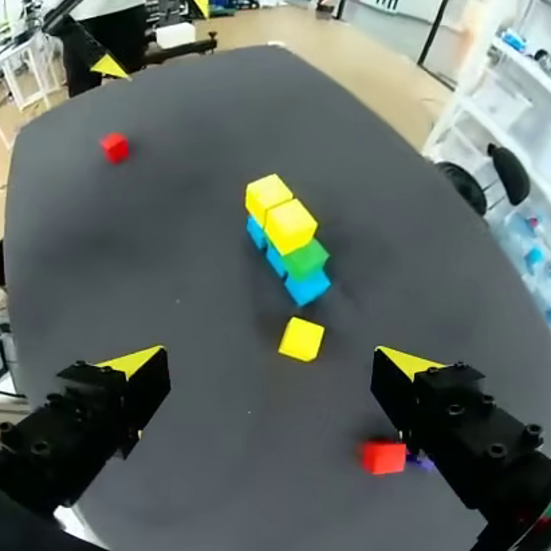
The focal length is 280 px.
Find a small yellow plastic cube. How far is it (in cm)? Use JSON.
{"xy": [291, 227], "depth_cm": 22.5}
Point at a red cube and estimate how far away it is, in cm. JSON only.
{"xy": [384, 456], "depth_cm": 19.2}
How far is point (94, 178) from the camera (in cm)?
33.1
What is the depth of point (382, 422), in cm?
23.4
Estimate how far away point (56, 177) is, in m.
0.325
